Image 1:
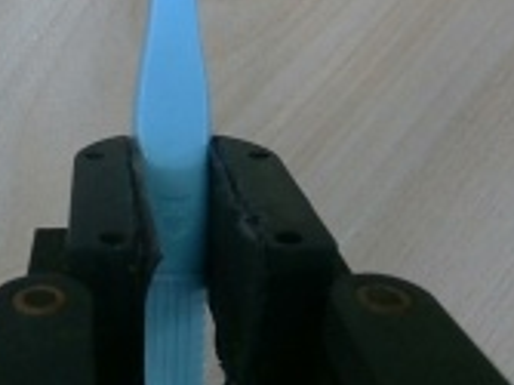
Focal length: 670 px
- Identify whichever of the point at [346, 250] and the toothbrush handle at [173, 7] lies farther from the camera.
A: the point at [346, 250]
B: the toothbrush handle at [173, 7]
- A
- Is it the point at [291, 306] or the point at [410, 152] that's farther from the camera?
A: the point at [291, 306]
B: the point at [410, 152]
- B
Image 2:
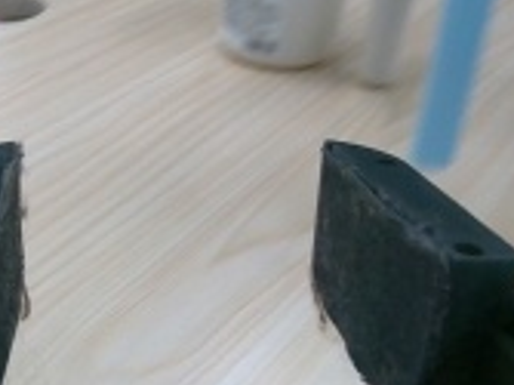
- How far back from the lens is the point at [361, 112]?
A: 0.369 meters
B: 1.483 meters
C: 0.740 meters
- A
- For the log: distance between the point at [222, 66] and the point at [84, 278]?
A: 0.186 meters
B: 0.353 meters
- A
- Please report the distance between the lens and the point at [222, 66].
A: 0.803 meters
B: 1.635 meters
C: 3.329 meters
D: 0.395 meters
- D
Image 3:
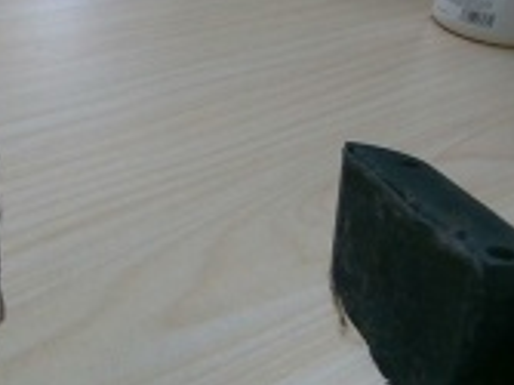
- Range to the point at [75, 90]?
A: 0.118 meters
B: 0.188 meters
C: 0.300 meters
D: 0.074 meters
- C
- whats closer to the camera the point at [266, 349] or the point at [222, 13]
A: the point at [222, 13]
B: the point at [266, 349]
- B
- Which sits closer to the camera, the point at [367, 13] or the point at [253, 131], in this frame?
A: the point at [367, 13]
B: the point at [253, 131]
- B
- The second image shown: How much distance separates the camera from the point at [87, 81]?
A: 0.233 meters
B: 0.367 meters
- B
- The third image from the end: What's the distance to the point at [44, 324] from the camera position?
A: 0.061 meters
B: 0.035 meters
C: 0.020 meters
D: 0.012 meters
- A
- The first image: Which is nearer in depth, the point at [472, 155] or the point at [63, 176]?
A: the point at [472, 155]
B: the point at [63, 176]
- B
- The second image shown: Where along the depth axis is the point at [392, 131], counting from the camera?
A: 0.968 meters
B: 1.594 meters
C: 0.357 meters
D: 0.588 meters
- C
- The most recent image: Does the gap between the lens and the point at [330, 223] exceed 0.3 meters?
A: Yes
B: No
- B
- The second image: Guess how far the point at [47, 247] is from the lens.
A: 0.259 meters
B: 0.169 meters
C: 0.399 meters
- A
